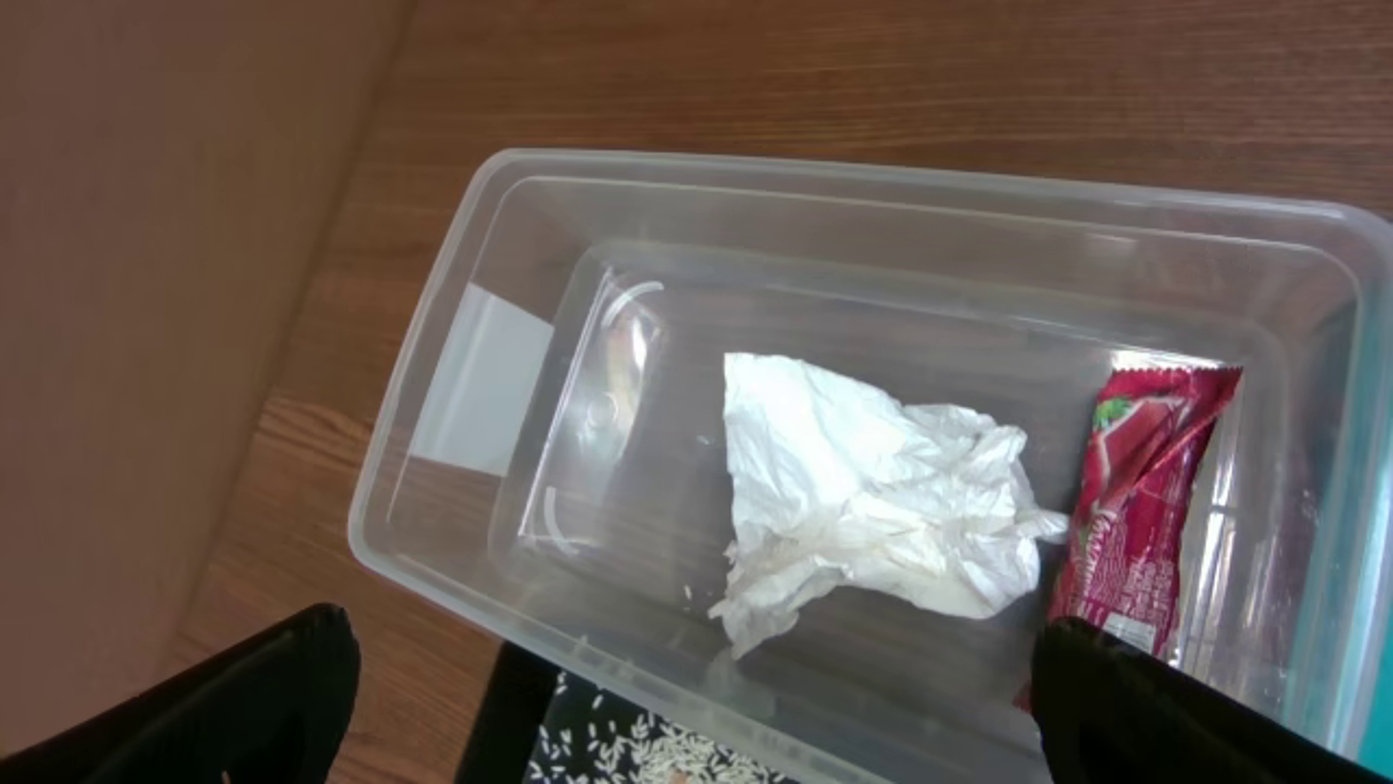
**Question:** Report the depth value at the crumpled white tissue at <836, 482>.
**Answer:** 11 inches.

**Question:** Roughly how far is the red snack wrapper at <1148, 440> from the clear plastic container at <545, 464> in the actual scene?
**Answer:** 11 inches.

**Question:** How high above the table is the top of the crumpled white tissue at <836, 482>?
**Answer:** 2 inches.

